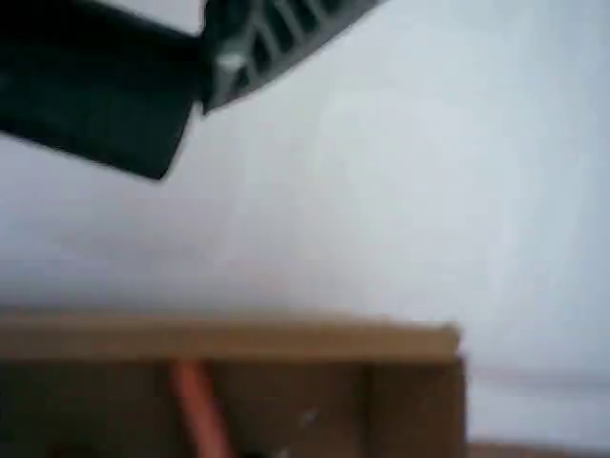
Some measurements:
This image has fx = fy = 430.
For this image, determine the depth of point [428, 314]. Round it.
About 0.21 m
